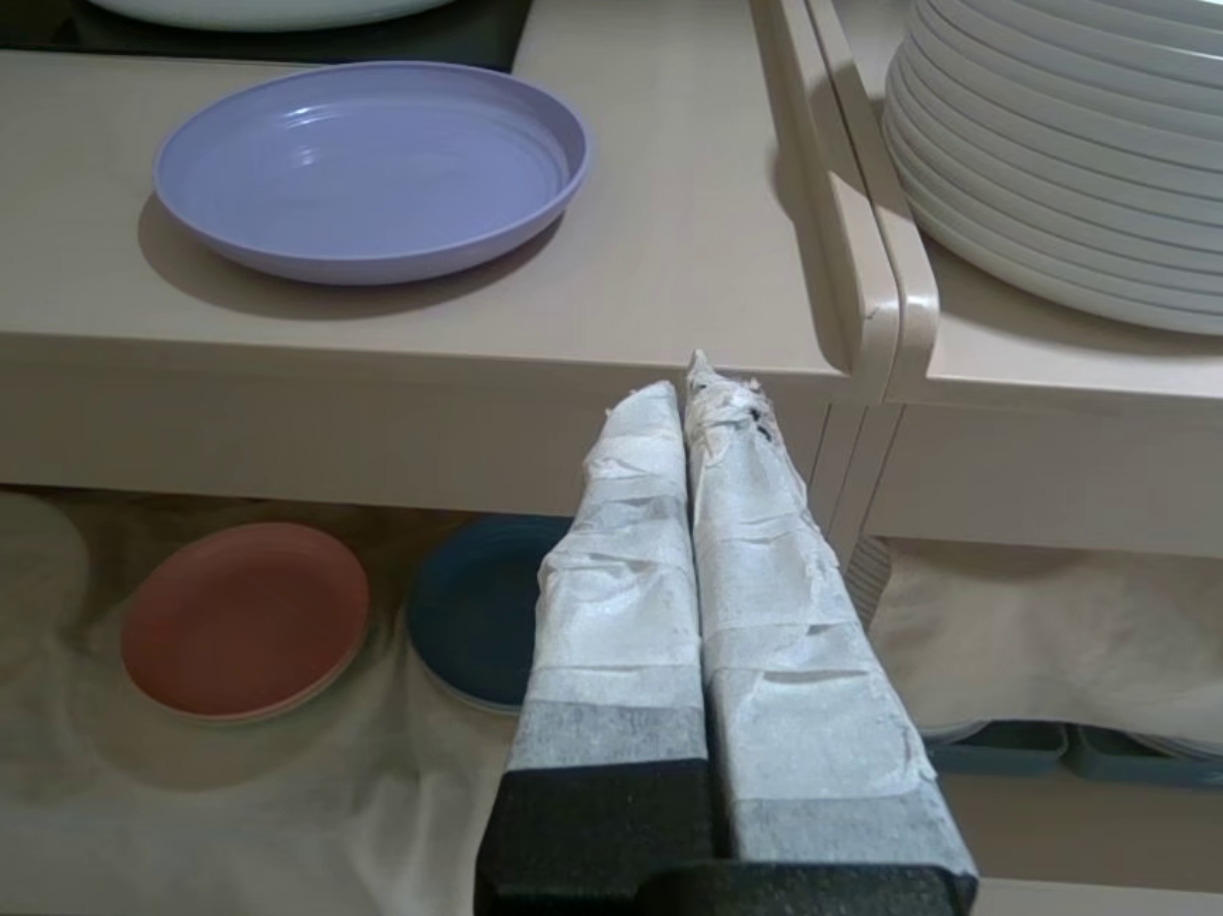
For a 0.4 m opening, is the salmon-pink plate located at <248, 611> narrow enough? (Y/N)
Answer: Y
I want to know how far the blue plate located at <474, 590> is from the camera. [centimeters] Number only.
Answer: 74.7
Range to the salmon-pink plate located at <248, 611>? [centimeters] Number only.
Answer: 73.9
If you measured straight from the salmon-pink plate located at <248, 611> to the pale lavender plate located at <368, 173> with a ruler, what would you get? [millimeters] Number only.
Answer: 440
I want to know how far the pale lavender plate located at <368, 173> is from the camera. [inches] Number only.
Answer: 17.0
